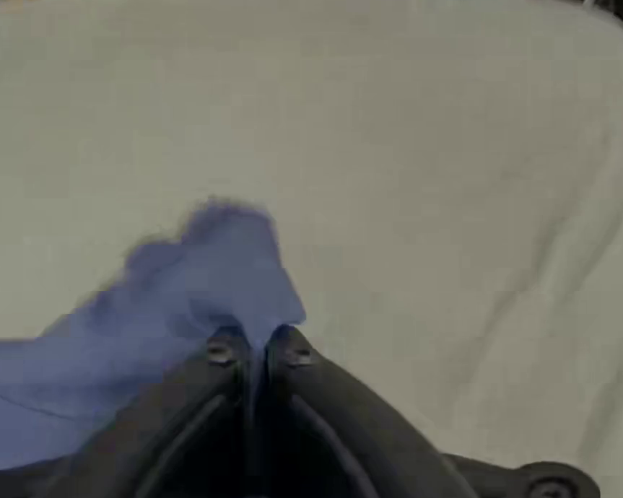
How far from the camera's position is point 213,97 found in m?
0.355

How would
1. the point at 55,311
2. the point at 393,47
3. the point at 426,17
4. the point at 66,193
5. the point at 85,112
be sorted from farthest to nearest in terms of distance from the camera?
the point at 426,17 > the point at 393,47 > the point at 85,112 > the point at 66,193 > the point at 55,311

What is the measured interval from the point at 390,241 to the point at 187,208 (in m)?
0.144

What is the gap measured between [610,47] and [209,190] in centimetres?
66.0

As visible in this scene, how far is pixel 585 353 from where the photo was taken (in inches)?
9.39

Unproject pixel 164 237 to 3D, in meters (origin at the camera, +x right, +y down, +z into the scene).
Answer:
(-0.099, -0.006, 0.268)

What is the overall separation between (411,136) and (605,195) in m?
0.192

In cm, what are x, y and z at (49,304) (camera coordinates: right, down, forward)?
(-16.5, 4.4, 23.0)

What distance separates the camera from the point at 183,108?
34.4 centimetres

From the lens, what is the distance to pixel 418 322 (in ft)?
0.817

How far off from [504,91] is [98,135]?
41.4 centimetres

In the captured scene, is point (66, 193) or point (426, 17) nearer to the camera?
point (66, 193)

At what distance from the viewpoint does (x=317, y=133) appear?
33.5 centimetres

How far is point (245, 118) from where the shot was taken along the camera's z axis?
1.119 feet

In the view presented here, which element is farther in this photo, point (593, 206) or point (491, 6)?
point (491, 6)

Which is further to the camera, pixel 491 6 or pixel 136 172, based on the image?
pixel 491 6

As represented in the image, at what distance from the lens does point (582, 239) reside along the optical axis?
0.289 meters

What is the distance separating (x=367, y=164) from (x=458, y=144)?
0.090 metres

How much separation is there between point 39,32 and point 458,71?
21.92 inches

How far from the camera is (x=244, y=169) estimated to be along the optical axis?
308 millimetres

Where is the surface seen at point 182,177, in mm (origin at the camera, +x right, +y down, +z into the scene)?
(-98, -53, 298)

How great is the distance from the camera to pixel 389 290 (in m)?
0.260

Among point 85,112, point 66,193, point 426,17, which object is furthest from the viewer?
point 426,17
